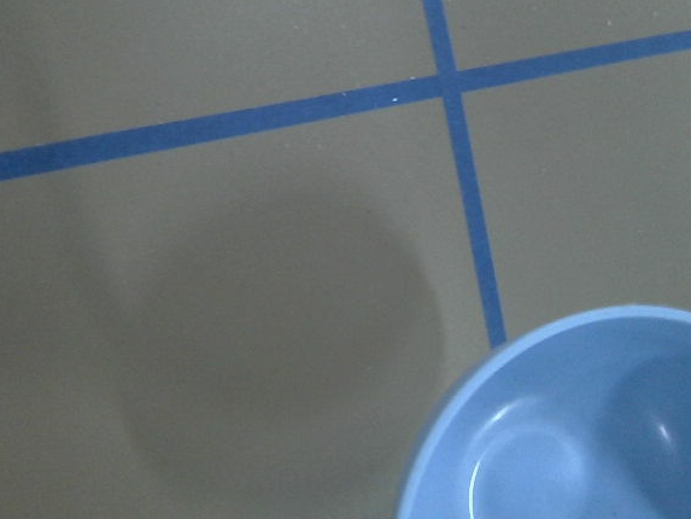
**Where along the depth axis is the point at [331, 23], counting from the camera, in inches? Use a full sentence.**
The point at [331, 23] appears at a camera distance of 9.2 in.

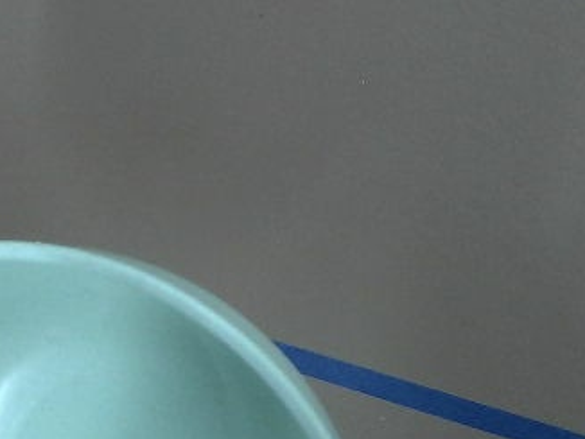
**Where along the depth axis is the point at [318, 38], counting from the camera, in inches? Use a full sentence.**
The point at [318, 38] appears at a camera distance of 12.3 in.

